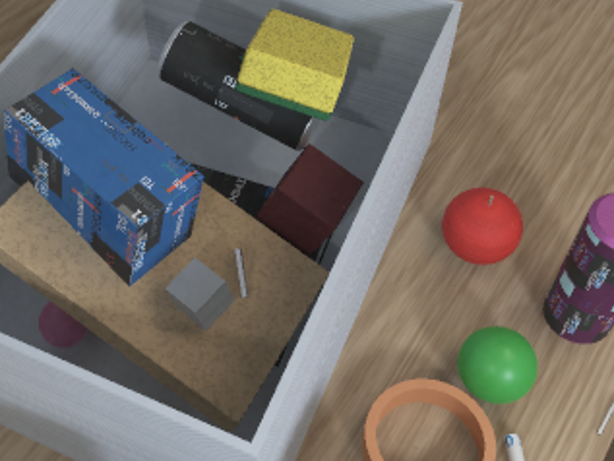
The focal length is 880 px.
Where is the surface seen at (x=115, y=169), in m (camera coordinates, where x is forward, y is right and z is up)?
(0.577, -0.128, 0.041)

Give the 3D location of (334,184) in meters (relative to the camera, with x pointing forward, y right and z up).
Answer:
(0.687, 0.021, 0.036)

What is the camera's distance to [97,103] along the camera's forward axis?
1.984 feet

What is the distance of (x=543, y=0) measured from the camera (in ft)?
3.138

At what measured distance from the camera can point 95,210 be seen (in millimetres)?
580

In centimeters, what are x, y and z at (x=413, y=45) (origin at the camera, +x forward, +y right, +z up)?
(74.1, 8.9, 15.6)

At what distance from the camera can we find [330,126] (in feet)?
2.749

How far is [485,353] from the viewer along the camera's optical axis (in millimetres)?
652

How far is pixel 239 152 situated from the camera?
81.6 centimetres

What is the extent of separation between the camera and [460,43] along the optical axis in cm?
91.4

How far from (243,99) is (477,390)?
277 millimetres

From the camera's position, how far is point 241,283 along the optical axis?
64.8cm

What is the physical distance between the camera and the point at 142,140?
0.595 metres
